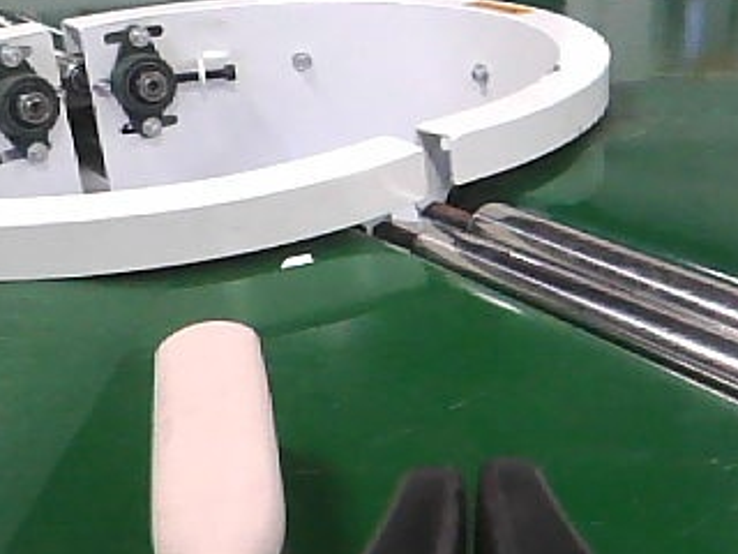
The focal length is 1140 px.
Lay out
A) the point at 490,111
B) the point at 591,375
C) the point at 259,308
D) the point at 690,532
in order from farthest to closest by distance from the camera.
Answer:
the point at 490,111 > the point at 259,308 > the point at 591,375 > the point at 690,532

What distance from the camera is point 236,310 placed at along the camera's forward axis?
578 millimetres

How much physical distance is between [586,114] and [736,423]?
0.378 meters

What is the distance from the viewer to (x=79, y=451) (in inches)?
18.50

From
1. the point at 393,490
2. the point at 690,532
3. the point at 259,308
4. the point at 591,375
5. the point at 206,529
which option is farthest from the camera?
the point at 259,308

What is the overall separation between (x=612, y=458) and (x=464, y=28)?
689 mm

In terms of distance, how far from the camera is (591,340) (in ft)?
1.701

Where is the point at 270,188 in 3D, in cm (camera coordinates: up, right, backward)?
(4.9, -5.3, -63.0)

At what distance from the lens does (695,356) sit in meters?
0.493

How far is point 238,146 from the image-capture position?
1.164 meters

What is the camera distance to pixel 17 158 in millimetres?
1067

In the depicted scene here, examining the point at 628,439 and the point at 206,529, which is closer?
the point at 206,529

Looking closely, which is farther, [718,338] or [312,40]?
[312,40]

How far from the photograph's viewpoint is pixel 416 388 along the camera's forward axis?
49.1 centimetres

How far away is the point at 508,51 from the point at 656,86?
0.466ft

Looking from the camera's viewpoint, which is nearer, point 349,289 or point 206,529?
point 206,529

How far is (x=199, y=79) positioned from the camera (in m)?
1.136

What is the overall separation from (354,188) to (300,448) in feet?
0.730

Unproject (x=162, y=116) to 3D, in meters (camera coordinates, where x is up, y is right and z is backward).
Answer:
(0.157, -0.200, -1.139)

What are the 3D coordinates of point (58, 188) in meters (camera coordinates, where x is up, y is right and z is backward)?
(0.084, -0.289, -1.102)

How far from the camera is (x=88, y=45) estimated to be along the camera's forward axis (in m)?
1.089

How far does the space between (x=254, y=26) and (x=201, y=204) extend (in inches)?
22.13

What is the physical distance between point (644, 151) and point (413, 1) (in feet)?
1.321
